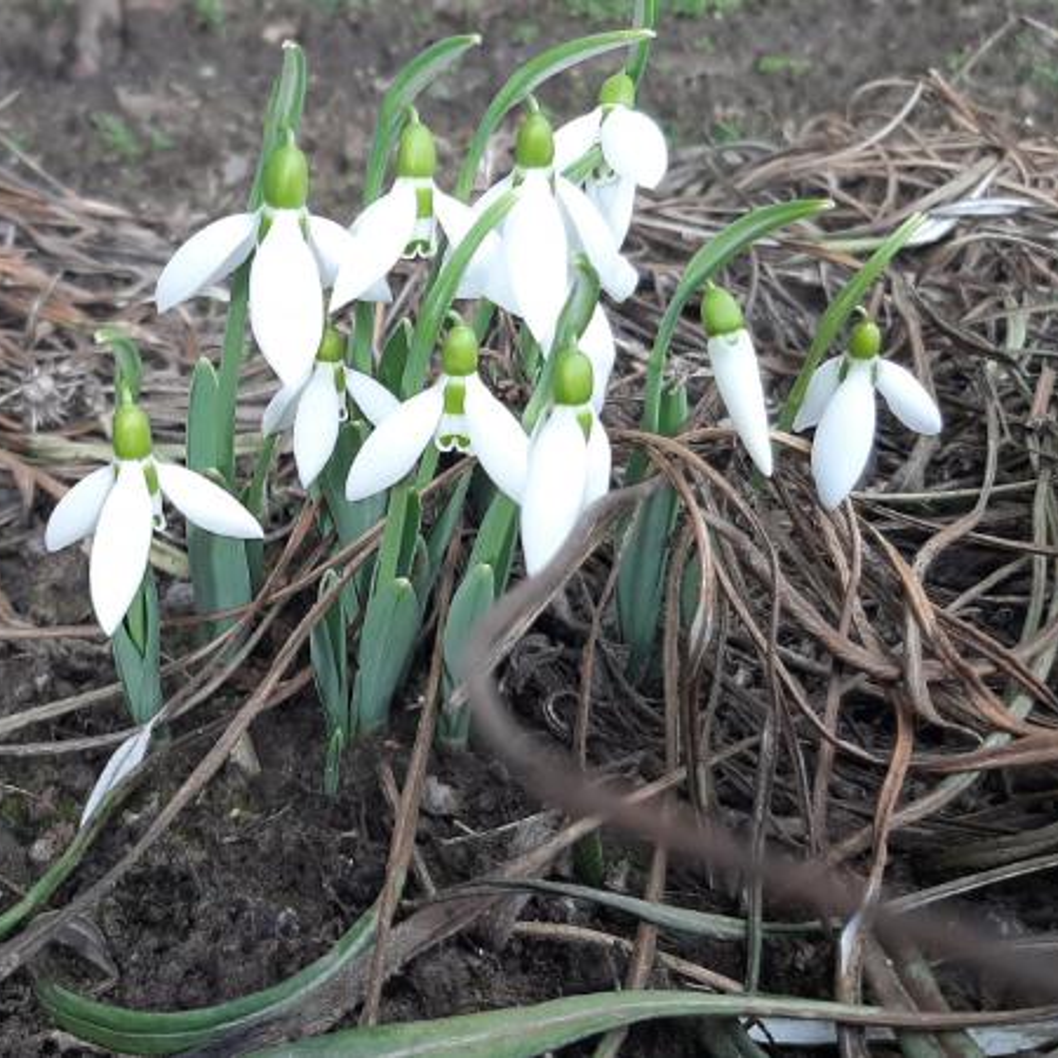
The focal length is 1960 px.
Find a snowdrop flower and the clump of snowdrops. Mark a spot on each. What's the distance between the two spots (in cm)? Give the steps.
Snowdrop flower: pixel (546, 238), depth ~ 28.0 cm
Clump of snowdrops: pixel (447, 382), depth ~ 28.7 cm
Gap in the image plane ~ 2.4 cm
Depth gap = 28.7 - 28.0 = 0.7 cm
Total distance = sqrt(gap in the image plane**2 + depth gap**2) = sqrt(2.4**2 + 0.7**2) = 2.5 cm
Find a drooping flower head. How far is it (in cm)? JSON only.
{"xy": [273, 264], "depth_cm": 28.3}
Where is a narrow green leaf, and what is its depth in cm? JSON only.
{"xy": [704, 273], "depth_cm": 29.6}
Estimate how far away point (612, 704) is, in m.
0.359
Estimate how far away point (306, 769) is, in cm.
36.2
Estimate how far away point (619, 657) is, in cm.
36.6
